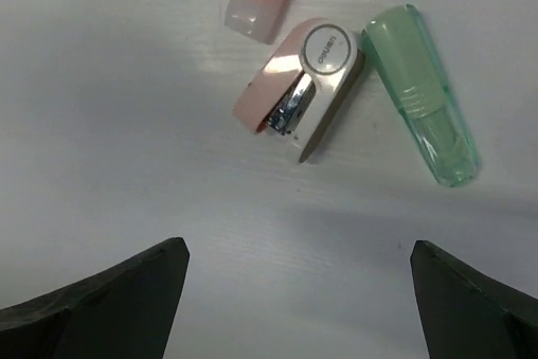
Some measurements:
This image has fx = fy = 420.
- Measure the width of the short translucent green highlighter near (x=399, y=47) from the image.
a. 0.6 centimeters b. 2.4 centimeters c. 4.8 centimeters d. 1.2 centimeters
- b. 2.4 centimeters
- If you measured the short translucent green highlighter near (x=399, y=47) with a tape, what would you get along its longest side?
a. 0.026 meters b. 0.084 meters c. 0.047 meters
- b. 0.084 meters
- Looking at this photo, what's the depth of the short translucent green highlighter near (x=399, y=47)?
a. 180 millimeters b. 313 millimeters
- a. 180 millimeters
